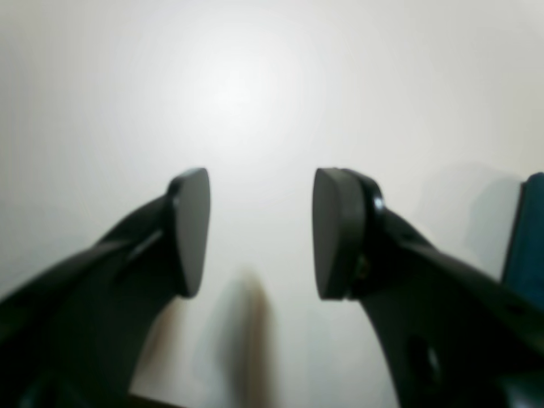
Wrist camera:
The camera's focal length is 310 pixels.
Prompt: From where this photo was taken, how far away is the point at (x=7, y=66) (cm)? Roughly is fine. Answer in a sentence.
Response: I'd say 16 cm.

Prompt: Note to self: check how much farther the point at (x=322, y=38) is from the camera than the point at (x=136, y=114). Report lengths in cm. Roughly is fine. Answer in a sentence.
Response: It's 4 cm deeper.

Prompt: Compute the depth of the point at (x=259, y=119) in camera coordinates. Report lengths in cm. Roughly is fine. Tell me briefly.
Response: Maybe 19 cm.

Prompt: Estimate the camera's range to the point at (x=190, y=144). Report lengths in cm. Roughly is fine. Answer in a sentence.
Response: I'd say 17 cm.

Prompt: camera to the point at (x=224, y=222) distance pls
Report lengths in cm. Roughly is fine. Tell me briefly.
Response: About 17 cm.

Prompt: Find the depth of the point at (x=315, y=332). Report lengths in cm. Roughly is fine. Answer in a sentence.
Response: It's roughly 17 cm from the lens.

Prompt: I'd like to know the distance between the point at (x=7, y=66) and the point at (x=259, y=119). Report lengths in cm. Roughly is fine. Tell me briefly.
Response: About 14 cm apart.

